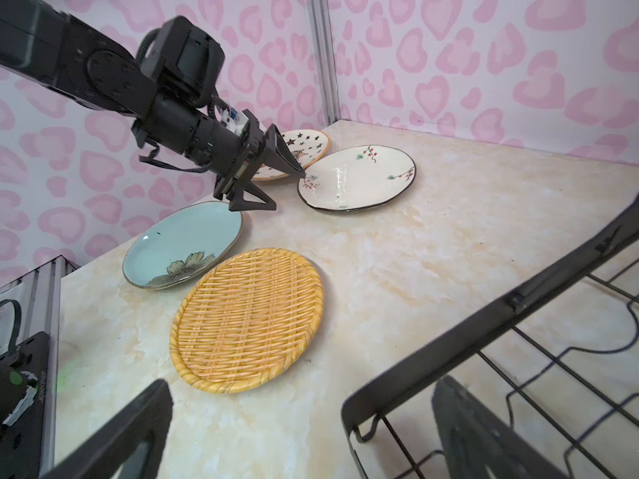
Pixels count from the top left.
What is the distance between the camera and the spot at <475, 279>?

11.8 in

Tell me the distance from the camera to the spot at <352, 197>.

17.9 in

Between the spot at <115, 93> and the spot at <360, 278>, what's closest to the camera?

The spot at <115, 93>

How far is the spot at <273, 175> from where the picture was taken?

20.9 in

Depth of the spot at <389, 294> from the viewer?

12.0 in

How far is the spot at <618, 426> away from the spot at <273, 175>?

19.8 in

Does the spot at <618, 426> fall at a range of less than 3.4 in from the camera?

No

